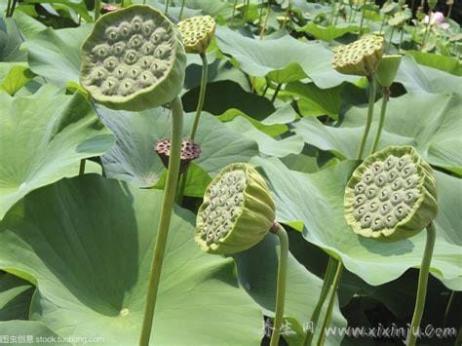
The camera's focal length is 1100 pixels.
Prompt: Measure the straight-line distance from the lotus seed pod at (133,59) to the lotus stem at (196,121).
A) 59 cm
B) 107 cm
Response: A)

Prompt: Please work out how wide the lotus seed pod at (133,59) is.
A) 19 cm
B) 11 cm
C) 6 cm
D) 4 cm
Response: B)

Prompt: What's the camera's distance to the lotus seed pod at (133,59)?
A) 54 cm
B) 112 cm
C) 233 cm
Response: B)

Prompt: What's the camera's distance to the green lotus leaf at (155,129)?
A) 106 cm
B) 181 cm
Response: B)

